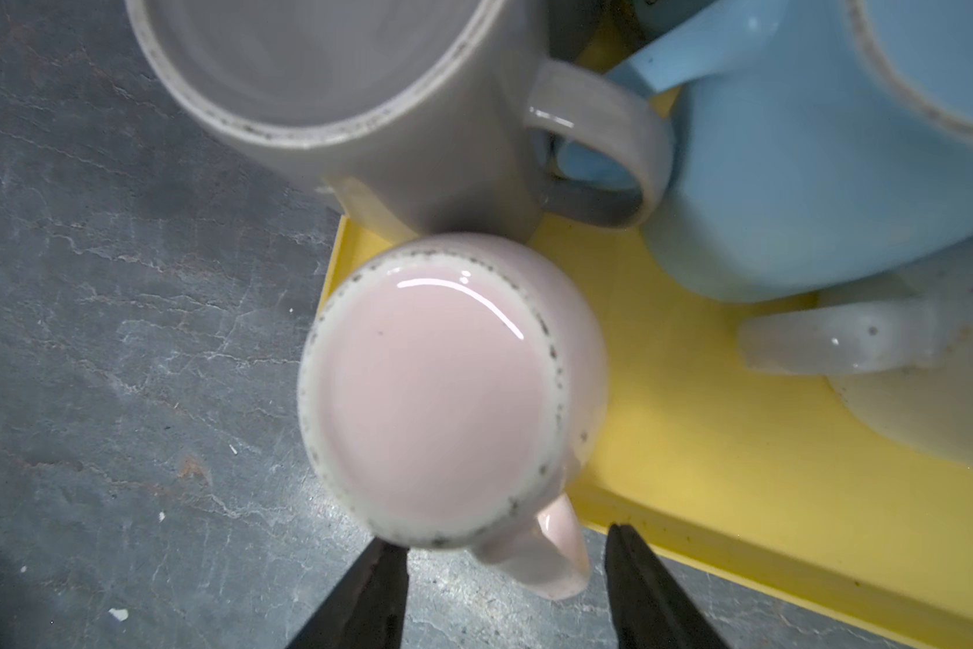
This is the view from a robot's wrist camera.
Which way would a fan aimed from the white ceramic mug at [455, 367] at the light blue mug at [873, 117] push the air, right or left as seen by the camera?

right

To stop the white ceramic mug at [455, 367] from being pushed sideways into the light blue mug at [873, 117], which side of the white ceramic mug at [455, 367] should a stopper go on, right or left, as the camera sees it?

right

